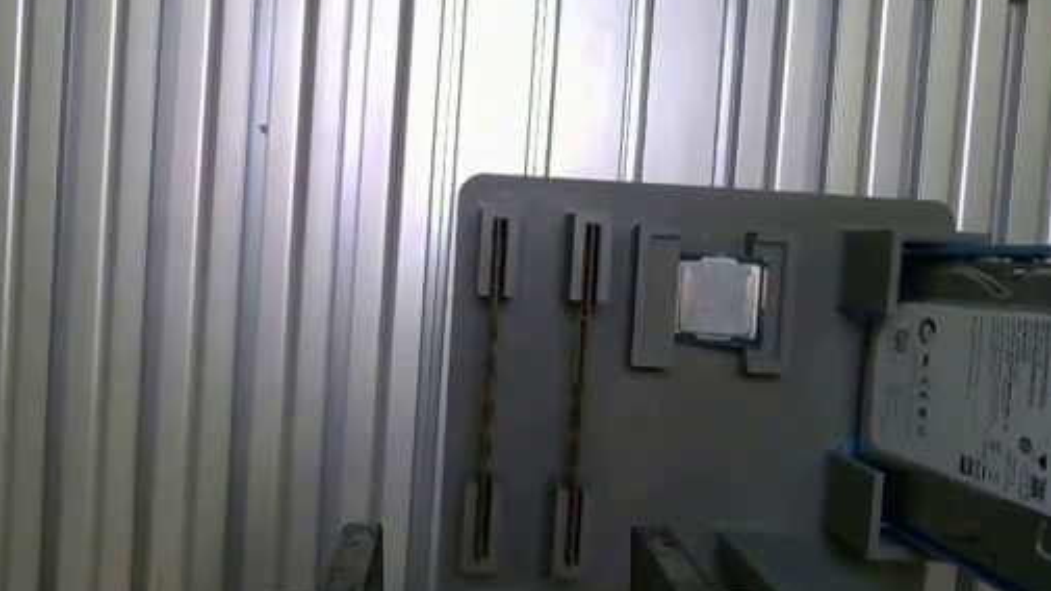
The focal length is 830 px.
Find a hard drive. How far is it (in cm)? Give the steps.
Location: (985, 388)
Endpoints: (986, 246), (986, 575)
Size in the image = 575 − 246 = 329 px
Physical size ≈ 10.6 cm
Distance = focal length × physical size ÷ size in the image = 830 × 10.6 ÷ 329 = 26.7 cm
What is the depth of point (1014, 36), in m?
0.346
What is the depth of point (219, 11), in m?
0.343
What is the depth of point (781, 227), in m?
0.338
